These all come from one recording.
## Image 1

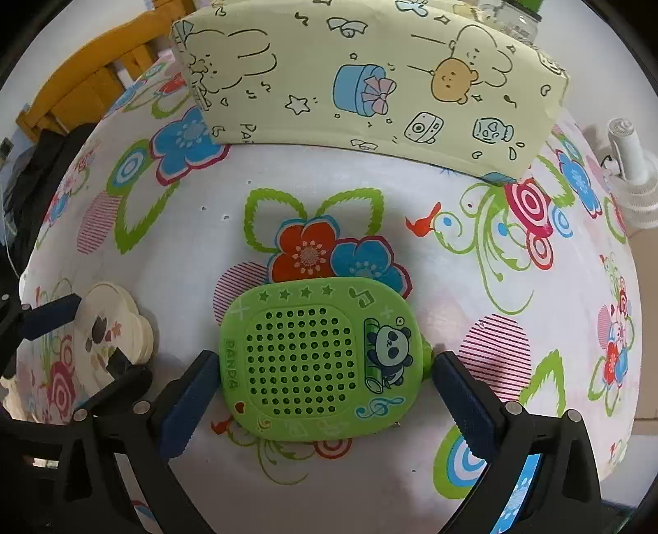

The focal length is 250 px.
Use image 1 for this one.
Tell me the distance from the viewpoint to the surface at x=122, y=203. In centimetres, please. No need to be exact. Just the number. 14
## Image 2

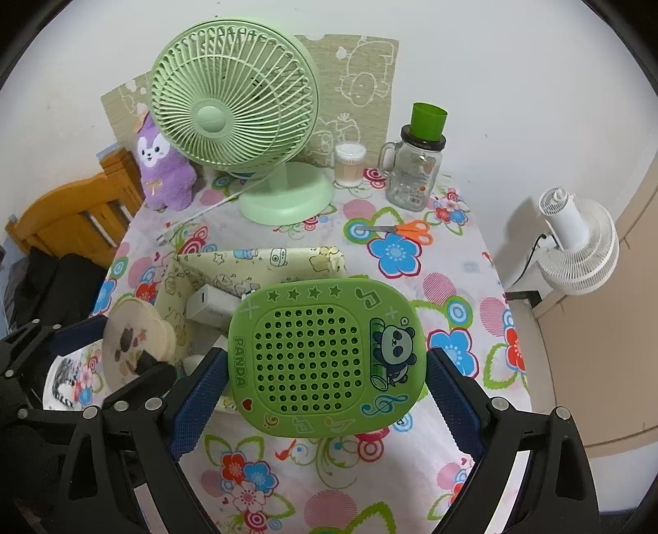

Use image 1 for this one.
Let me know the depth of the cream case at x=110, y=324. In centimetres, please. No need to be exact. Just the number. 10
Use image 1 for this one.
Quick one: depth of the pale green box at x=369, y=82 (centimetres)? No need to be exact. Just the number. 9
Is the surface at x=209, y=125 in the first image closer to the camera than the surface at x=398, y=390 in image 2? nope
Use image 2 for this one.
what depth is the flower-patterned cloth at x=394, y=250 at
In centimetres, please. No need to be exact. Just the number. 37
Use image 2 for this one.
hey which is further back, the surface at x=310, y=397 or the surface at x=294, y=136 surface at x=294, y=136
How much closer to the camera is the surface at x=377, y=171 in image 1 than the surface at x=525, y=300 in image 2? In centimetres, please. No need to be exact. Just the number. 99
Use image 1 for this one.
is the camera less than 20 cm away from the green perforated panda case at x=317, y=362 yep
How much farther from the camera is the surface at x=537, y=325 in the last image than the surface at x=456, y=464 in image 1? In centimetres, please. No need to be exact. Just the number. 95
